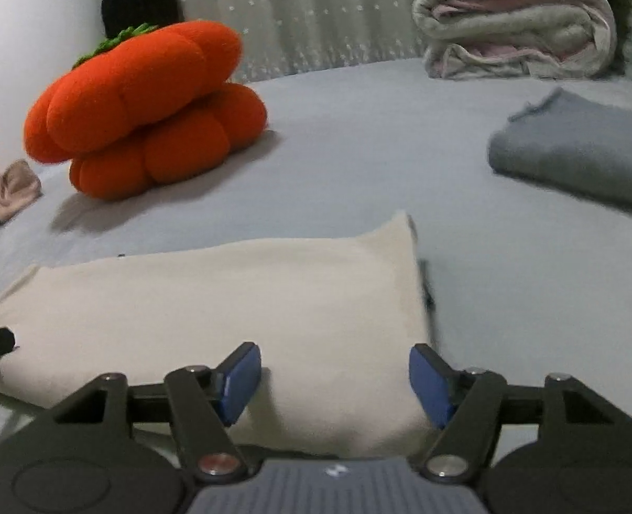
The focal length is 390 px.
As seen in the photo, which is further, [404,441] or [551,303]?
[551,303]

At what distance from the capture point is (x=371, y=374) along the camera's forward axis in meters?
0.140

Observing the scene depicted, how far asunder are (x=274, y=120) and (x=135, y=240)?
42.8 cm

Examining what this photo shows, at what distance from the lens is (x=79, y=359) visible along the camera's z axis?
17.9 centimetres

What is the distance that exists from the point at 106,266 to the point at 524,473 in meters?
0.329

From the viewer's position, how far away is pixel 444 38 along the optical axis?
2.537 ft

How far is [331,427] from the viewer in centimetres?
13.2

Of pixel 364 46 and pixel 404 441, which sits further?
pixel 364 46

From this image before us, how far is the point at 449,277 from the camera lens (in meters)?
0.242

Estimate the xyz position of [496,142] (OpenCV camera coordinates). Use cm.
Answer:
(17.3, -11.1, 33.7)

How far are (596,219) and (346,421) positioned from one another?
262 mm

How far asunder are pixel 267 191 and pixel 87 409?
1.208 ft

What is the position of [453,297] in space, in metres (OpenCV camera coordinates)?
(0.083, 0.025, 0.225)

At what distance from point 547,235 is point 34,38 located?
2.554m

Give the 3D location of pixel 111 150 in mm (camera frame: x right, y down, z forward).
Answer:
(-294, -152, 489)

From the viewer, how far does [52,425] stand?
0.058m

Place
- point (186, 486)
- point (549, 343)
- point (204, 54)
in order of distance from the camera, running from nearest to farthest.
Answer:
point (186, 486)
point (549, 343)
point (204, 54)

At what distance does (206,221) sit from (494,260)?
0.279 m

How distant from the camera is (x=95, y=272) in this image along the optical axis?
0.287 meters

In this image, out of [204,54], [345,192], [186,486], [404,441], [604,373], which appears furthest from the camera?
[204,54]

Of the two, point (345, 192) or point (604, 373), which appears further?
point (345, 192)

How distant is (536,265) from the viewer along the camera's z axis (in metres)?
0.230

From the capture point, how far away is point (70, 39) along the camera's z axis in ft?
5.903
